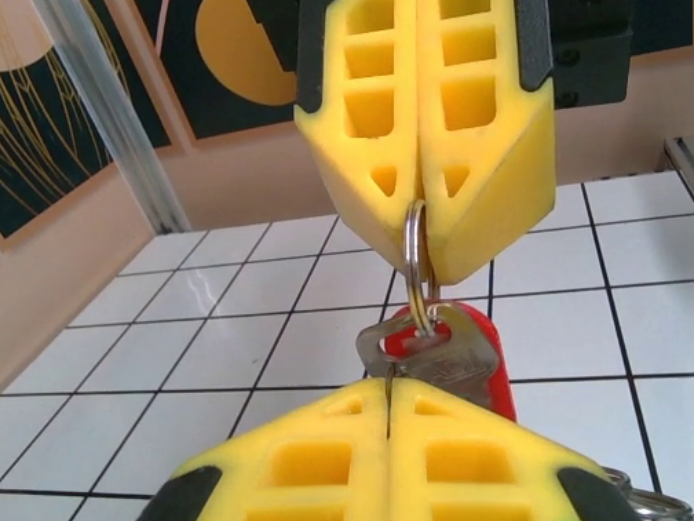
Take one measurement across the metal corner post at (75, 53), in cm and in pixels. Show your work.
Actual size ≈ 5.7 cm
Endpoints: (62, 61), (100, 41)
Size in the image = √((100 - 62)² + (61 - 41)²) = 43 px
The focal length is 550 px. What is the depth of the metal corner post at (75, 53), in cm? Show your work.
Depth = focal length · actual size / size in the image = 550 · 5.7 / 43 = 72.9 cm
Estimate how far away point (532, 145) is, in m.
0.10
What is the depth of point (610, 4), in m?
0.14
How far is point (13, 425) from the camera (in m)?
0.51
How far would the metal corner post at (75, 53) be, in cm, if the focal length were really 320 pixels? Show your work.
Depth = focal length · actual size / size in the image = 320 · 5.7 / 43 = 42.4 cm
